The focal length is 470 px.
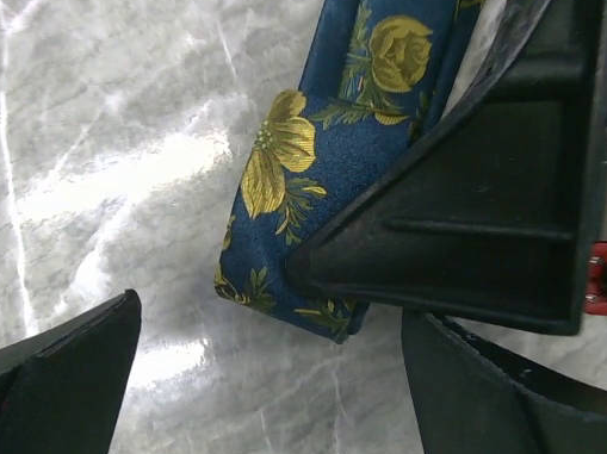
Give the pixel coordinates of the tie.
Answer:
(308,184)

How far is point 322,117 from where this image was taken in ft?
0.475

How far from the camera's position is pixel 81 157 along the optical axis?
175mm

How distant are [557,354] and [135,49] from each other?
0.205 metres

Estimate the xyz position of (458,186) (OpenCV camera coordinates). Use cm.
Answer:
(4.1, -1.1, 12.7)

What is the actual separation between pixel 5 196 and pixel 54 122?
0.113 feet

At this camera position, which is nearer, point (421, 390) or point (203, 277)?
point (421, 390)

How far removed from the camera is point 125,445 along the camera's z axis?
0.186 metres

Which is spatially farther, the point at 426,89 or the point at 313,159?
the point at 426,89

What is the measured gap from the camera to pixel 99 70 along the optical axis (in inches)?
6.79

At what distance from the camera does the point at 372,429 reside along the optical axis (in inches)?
7.53

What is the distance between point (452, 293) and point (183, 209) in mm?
103

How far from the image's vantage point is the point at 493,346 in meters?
0.103

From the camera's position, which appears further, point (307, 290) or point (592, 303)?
point (307, 290)

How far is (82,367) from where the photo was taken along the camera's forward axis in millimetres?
106

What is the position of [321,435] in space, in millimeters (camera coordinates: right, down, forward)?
(8, 87, 190)

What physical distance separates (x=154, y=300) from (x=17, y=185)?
0.068m

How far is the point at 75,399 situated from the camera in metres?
0.102
